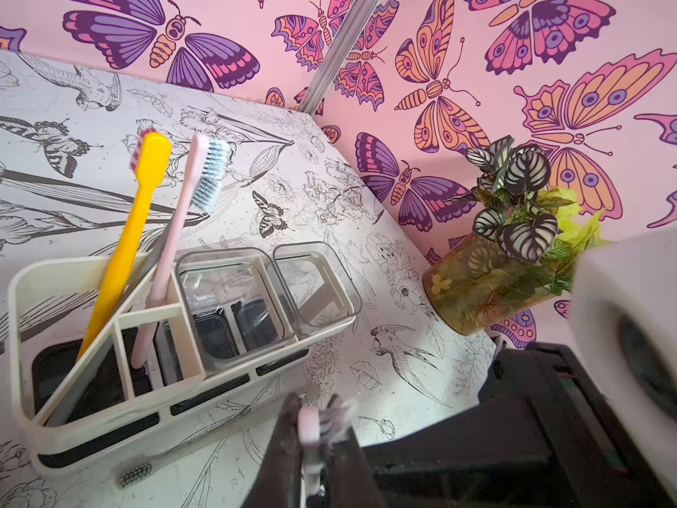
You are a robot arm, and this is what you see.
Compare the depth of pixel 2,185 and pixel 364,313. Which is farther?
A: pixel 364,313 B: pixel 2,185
A
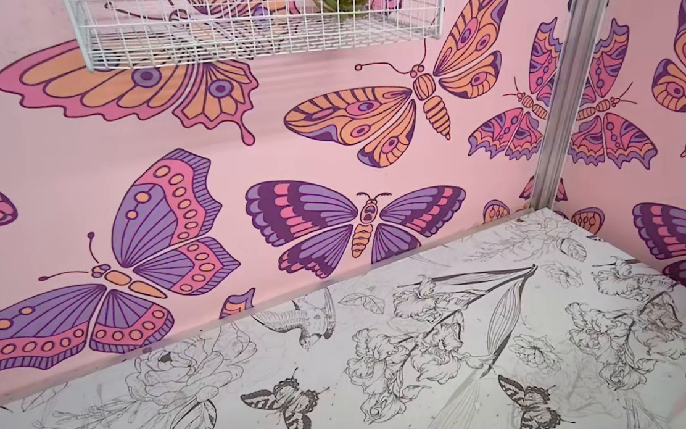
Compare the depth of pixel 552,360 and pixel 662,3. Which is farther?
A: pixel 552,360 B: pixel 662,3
B
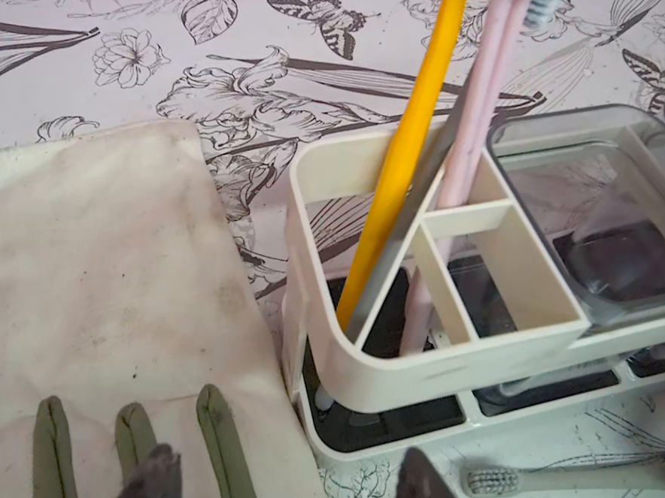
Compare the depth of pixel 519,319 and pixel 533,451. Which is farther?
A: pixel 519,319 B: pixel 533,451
B
